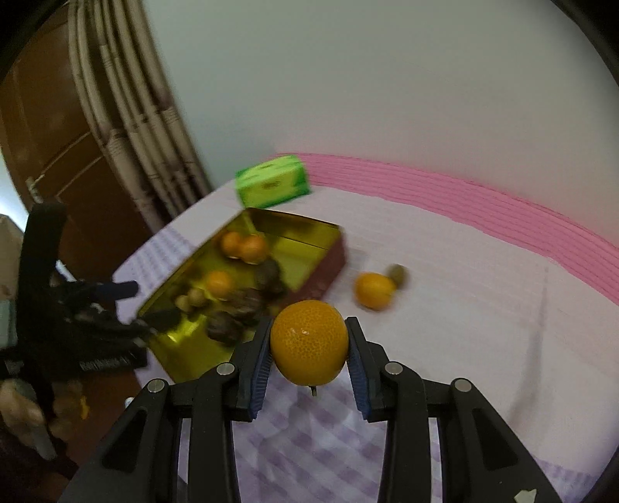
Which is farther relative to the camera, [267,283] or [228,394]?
[267,283]

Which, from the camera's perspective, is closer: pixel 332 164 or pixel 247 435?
pixel 247 435

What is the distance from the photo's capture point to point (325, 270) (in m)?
0.243

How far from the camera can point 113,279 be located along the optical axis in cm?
42.2

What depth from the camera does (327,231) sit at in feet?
0.933

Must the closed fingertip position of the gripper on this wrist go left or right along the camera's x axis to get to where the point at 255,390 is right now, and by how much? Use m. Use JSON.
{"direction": "left", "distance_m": 0.019}

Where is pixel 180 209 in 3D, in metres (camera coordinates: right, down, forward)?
(-0.680, -0.284, 1.133)

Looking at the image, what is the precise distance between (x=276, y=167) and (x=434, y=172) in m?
0.312

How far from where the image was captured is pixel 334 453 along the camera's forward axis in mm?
143

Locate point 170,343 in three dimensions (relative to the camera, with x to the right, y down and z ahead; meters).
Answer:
(-0.178, 0.107, 0.262)

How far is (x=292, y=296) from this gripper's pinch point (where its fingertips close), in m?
0.081

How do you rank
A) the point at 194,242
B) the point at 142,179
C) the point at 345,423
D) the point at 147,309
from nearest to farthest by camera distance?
the point at 345,423, the point at 147,309, the point at 194,242, the point at 142,179

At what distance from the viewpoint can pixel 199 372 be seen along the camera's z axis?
22.4cm

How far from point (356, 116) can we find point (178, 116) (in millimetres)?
996

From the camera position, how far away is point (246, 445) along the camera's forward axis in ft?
0.523

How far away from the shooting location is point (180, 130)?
3.158 feet

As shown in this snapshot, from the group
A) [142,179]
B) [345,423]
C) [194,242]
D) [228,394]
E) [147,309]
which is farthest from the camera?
[142,179]

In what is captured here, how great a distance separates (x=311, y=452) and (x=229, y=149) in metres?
0.993

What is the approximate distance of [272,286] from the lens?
0.855ft

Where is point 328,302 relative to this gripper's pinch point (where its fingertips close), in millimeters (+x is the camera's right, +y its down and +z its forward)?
(23, 8, 126)

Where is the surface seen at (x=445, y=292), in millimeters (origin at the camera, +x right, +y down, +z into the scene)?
(150, 33, 225)

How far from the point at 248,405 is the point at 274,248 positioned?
0.942 feet

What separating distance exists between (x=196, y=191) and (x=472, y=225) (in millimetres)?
1282

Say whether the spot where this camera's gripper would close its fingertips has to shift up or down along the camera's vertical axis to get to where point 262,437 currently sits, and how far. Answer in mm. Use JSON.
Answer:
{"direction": "down", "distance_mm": 116}

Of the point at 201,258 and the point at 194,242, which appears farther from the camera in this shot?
the point at 194,242

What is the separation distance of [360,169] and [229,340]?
41.4 cm

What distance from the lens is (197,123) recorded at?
88.2 centimetres
